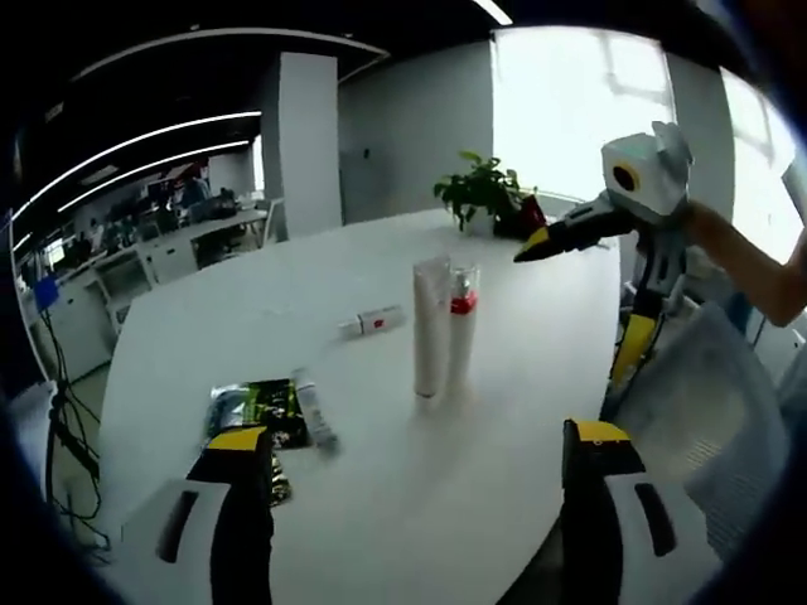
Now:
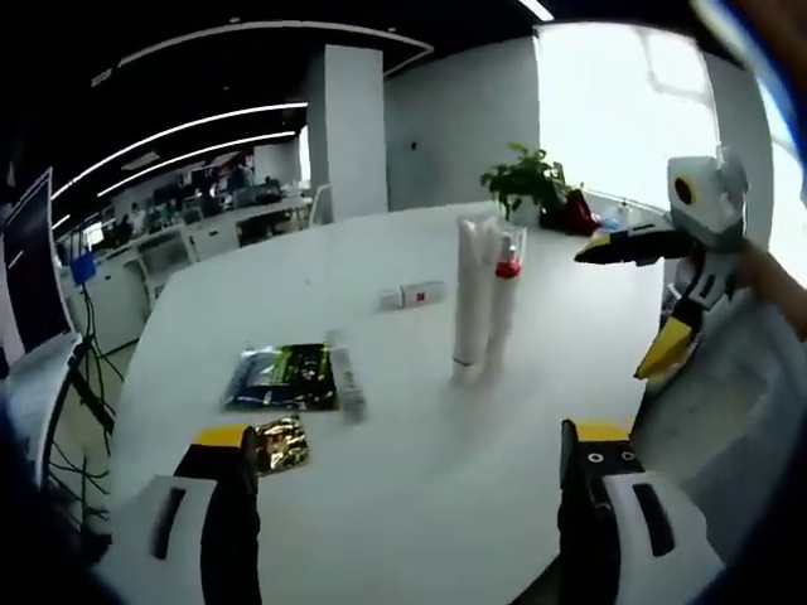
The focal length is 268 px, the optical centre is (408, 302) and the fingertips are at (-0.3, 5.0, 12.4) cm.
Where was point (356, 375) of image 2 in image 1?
[324, 412]
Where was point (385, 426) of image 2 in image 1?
[359, 460]
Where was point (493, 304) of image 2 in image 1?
[451, 337]
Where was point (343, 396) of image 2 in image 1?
[315, 435]
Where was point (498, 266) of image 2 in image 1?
[454, 303]
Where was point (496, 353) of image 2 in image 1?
[456, 383]
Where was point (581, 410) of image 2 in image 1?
[546, 427]
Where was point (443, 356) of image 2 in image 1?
[405, 386]
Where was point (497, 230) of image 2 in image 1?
[451, 270]
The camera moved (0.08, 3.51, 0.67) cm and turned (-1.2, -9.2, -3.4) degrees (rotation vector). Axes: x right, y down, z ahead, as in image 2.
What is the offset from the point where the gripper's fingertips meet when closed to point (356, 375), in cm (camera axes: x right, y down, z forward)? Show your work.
In image 1: (324, 412)
Lens distortion: too large to triangulate
Depth by eye ≈ 31.1 cm
Right of the camera ≈ -6.3 cm
Down from the camera ≈ 8.9 cm
Offset = (right, down, depth) - fingertips = (-6.3, 8.9, 31.1) - (-0.3, 5.0, 12.4) = (-6.0, 3.9, 18.7) cm
Would the fingertips close on that exact spot? no
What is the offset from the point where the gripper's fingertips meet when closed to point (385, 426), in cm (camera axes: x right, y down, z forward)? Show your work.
In image 1: (359, 460)
Lens distortion: too large to triangulate
Depth by eye ≈ 24.4 cm
Right of the camera ≈ -2.3 cm
Down from the camera ≈ 12.3 cm
Offset = (right, down, depth) - fingertips = (-2.3, 12.3, 24.4) - (-0.3, 5.0, 12.4) = (-2.0, 7.3, 12.0) cm
Would the fingertips close on that exact spot? no
